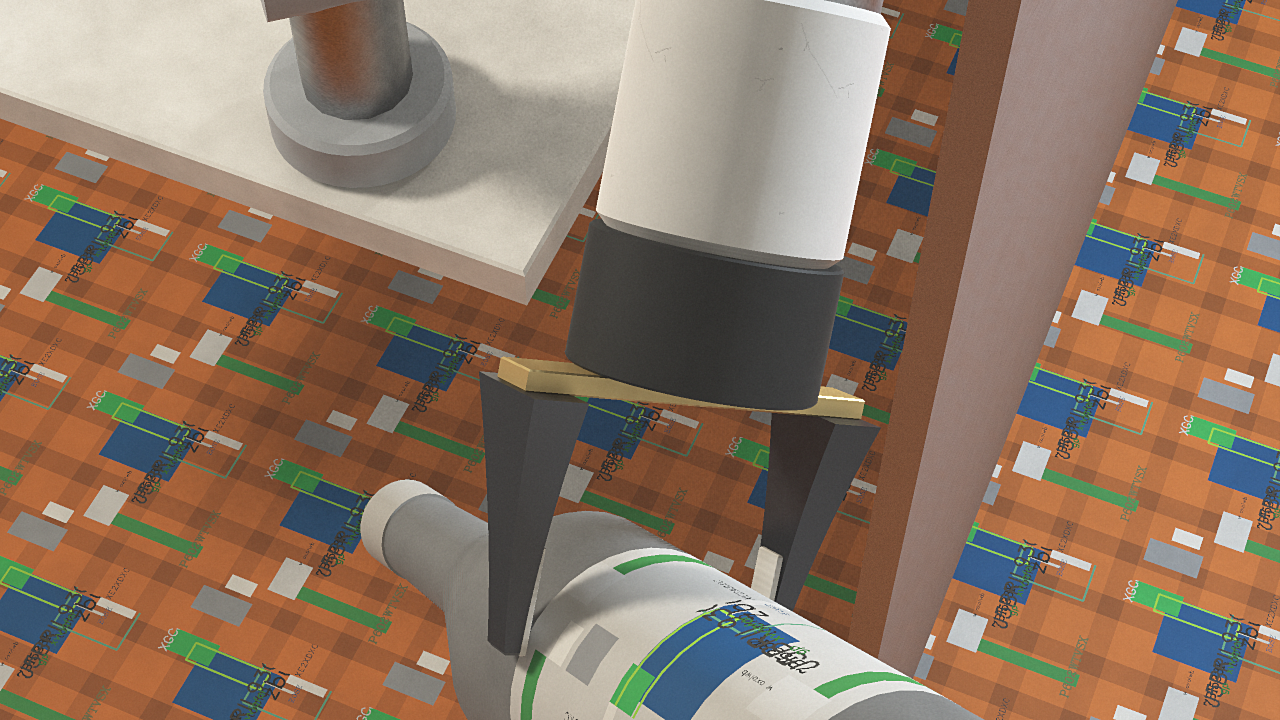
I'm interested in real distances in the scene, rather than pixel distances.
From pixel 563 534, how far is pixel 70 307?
145.4 centimetres

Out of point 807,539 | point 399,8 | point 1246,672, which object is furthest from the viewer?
point 1246,672

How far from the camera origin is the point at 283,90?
3.709 feet

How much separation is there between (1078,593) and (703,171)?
132.5 cm

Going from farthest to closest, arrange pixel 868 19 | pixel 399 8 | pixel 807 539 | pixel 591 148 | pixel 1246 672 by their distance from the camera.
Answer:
1. pixel 1246 672
2. pixel 591 148
3. pixel 399 8
4. pixel 807 539
5. pixel 868 19

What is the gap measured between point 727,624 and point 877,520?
62.7 cm

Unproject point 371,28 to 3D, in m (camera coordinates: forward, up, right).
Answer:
(1.068, 0.170, -0.137)

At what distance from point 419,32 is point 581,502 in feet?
2.43

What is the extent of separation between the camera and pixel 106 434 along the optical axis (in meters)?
1.86

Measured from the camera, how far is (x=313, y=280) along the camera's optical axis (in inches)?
77.15

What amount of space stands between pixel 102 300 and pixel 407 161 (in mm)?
902

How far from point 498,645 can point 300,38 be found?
0.60 m

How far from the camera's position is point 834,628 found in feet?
5.76

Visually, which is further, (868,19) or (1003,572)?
(1003,572)

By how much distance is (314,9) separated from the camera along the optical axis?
103.9 cm

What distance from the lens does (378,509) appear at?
0.69m

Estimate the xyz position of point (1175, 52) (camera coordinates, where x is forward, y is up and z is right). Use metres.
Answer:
(2.125, 0.313, 0.545)

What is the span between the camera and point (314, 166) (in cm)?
112.5

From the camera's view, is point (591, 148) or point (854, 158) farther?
point (591, 148)

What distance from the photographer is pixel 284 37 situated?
120.0 centimetres

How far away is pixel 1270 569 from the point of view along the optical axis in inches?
70.45

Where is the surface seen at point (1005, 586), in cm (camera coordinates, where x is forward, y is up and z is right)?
(177.9, -19.3, 31.2)

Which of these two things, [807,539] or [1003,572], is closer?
[807,539]
